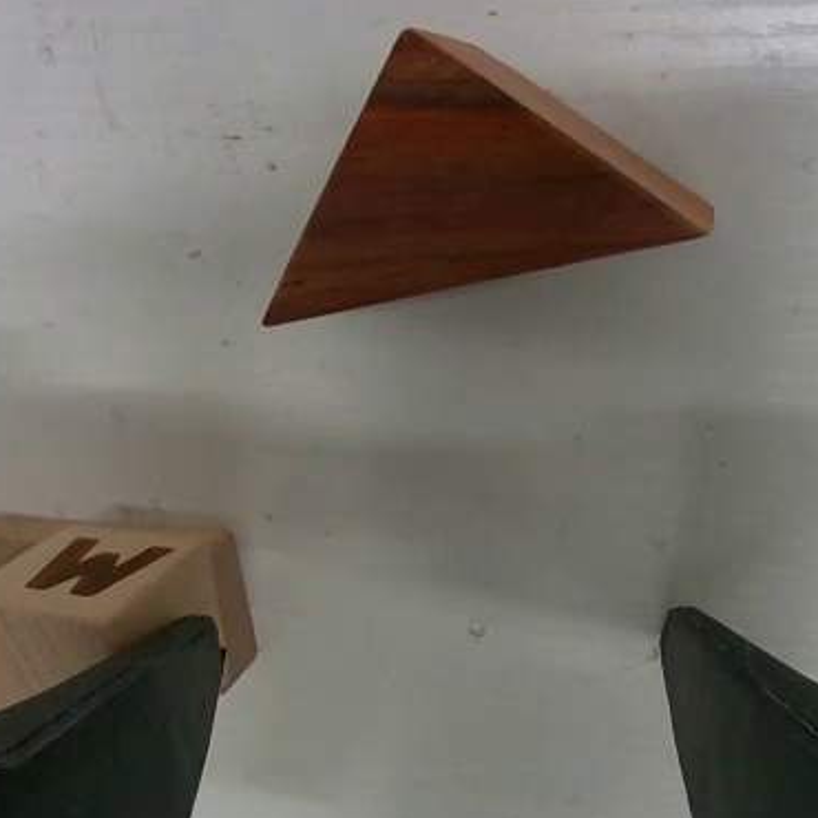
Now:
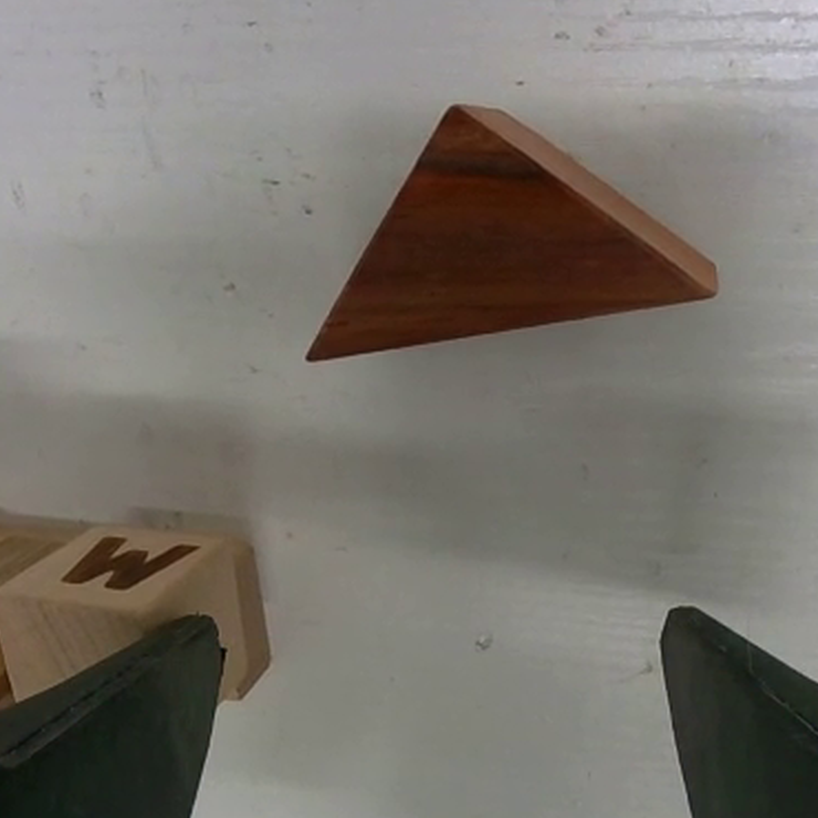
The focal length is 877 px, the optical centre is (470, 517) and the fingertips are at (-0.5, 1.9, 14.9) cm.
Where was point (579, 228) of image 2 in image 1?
[552, 163]
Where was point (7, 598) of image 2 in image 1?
out of view
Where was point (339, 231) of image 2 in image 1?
[305, 186]
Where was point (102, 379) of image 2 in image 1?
[69, 358]
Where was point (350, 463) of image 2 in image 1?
[330, 441]
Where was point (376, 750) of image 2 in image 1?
[372, 746]
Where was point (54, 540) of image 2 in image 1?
[27, 540]
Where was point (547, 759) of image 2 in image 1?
[549, 753]
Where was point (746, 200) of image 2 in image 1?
[746, 134]
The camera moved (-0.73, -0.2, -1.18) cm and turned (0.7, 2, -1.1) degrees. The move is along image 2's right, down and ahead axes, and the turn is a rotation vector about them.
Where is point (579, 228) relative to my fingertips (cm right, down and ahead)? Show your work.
Match in image 1: (552, 163)
Lens distortion: small
With the camera's turn undone = (552, 163) rotated by (-0.7, -2, 1.1) degrees = (528, 178)
Shift in x = 528 − 579 = -51 px
Pixels from centre = 528 − 470 = 58 px
Depth = (focal length × move right − pixels from centre × move ahead) / shift = (877 × (-0.73) − 58 × (-1.18)) / (-51) = (-640.21 − (-68.44)) / (-51) = -571.77 / (-51) = 11.2 cm
Right of the camera = (x − centre x) × depth / focal length = (579 − 470) × 11.2 / 877 = 1.4 cm
Down from the camera = (y − centre y) × depth / focal length = (228 − 517) × 11.2 / 877 = -3.7 cm
Offset = (right, down, depth) − fingertips = (1.4, -3.7, 11.2) − (-0.5, 1.9, 14.9) = (1.9, -5.6, -3.7) cm
Between the fingers? no
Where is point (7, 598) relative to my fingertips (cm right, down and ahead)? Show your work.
Match in image 1: out of view, so can't triangulate
Depth by eye ≈ 14.5 cm
Right of the camera = (x − centre x) × depth / focal length = (7 − 470) × 14.5 / 877 = -7.7 cm
Down from the camera = (y − centre y) × depth / focal length = (598 − 517) × 14.5 / 877 = 1.3 cm
Offset = (right, down, depth) − fingertips = (-7.7, 1.3, 14.5) − (-0.5, 1.9, 14.9) = (-7.2, -0.6, -0.4) cm
Between the fingers? no
